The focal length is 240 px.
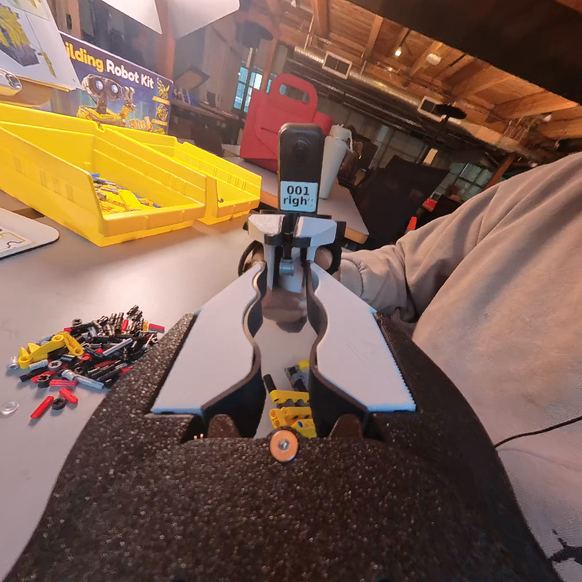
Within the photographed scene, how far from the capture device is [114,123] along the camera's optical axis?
53.6 cm

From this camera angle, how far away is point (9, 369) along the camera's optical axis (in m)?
0.19

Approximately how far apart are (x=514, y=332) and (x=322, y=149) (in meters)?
0.24

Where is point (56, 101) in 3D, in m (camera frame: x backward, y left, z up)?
(-0.441, 0.423, 0.343)

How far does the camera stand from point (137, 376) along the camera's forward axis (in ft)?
0.23

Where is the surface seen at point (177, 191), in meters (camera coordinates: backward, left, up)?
(-0.483, 0.224, 0.196)

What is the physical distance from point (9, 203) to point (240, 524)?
530 mm

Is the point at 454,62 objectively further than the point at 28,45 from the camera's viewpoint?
Yes

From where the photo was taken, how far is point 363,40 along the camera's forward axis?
487.9 cm

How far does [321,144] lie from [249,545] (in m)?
0.27

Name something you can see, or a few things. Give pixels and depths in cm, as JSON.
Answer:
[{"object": "kit box", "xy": [119, 91], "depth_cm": 51.5}, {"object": "grey table", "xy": [125, 299], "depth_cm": 28.4}]

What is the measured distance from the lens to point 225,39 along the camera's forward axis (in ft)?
13.46

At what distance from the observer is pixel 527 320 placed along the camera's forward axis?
210mm

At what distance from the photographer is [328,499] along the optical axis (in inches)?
1.75

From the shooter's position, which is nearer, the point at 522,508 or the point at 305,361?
the point at 522,508

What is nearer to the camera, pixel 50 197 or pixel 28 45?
pixel 28 45

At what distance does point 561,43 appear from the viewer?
2.70m

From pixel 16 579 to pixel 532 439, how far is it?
0.857 feet
